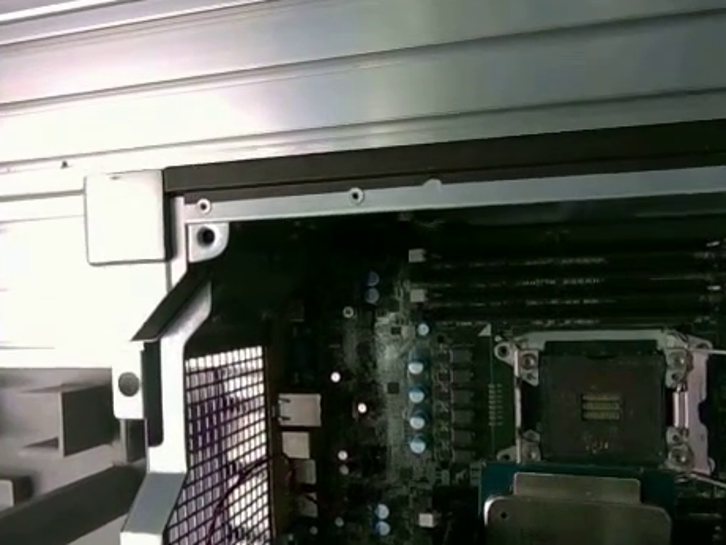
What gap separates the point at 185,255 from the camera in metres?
0.199

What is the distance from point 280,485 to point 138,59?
270 mm

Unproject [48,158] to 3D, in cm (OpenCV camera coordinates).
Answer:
(-20.4, -7.3, 41.3)

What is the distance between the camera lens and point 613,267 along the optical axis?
295 mm

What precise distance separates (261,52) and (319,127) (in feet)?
0.192

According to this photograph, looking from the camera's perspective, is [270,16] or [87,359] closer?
[270,16]

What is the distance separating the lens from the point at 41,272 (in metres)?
0.413

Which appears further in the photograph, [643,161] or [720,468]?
[720,468]

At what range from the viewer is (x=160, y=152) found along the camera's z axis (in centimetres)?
38.7

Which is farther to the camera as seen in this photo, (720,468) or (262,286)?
(720,468)

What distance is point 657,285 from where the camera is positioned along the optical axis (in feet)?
0.951

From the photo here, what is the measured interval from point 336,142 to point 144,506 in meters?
0.220

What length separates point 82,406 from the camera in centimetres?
36.8

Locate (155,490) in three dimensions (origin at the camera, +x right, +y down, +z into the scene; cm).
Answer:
(-7.0, 7.4, 20.8)

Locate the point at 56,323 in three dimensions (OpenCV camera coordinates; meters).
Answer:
(-0.199, 0.033, 0.409)

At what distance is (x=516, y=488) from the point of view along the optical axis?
12.4 cm

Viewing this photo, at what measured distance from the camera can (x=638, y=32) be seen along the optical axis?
12.43 inches

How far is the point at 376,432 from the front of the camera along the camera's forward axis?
327 mm

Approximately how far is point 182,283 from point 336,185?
0.062 meters

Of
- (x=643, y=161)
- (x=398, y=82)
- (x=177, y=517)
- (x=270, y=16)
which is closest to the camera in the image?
(x=643, y=161)

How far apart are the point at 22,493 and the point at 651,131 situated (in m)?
0.419

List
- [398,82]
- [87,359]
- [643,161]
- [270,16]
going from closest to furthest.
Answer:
[643,161] → [398,82] → [270,16] → [87,359]

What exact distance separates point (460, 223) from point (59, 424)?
0.251 metres
